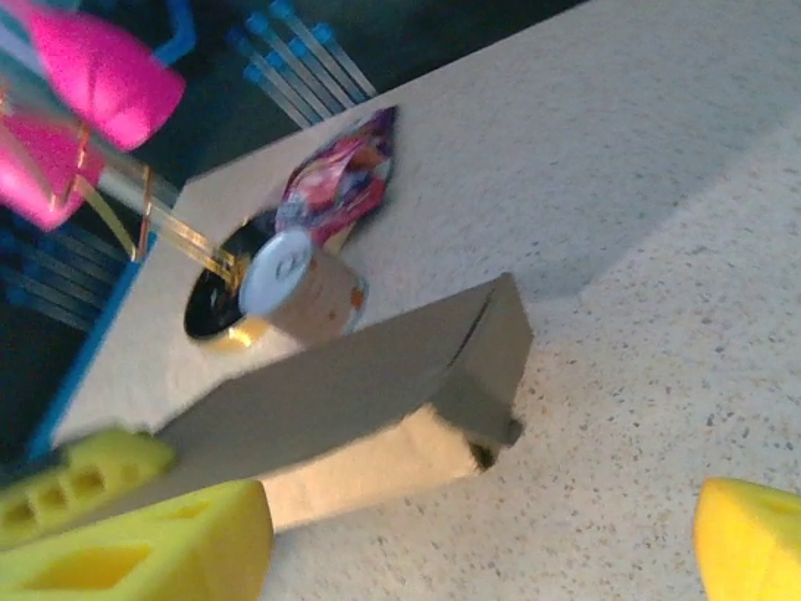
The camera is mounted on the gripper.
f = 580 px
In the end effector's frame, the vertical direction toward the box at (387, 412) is down.
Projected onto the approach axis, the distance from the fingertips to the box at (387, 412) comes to 9 centimetres.
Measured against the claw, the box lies left.
